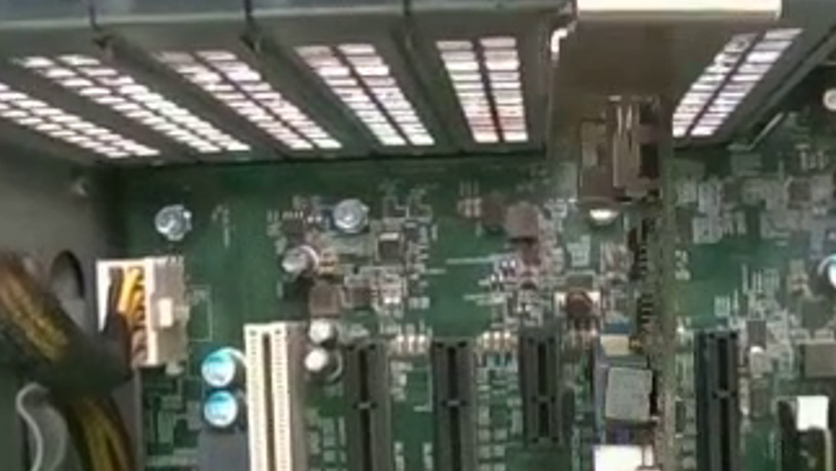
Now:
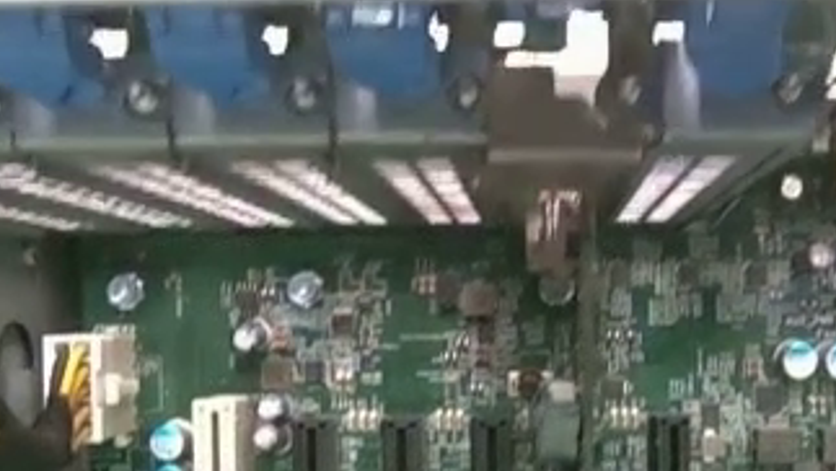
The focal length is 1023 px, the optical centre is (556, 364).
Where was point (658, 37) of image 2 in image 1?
out of view
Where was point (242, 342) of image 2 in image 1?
[290, 269]
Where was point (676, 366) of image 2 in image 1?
[722, 283]
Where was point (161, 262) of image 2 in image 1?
[206, 195]
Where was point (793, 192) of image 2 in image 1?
[835, 104]
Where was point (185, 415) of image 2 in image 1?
[235, 342]
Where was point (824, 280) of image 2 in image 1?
out of view
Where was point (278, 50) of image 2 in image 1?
out of view
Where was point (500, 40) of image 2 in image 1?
out of view
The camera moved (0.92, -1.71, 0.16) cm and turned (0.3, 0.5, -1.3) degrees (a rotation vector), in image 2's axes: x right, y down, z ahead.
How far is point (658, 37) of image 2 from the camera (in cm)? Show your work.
Match in image 1: out of view, so can't triangulate
Depth by eye ≈ 12.8 cm
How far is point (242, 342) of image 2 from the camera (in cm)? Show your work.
Match in image 1: (290, 269)
Lens distortion: small
Corrected for the turn = (290, 269) rotated by (-0.3, -0.5, 1.3) degrees = (283, 268)
Shift in y = 268 - 342 = -74 px
Pixels from centre = 268 - 364 = -96 px
Depth = (focal length · move down - pixels from centre · move ahead) / shift = (1023 · (-1.71) - (-96) · 0.16) / (-74) = (-1749.33 - (-15.36)) / (-74) = -1733.97 / (-74) = 23.4 cm
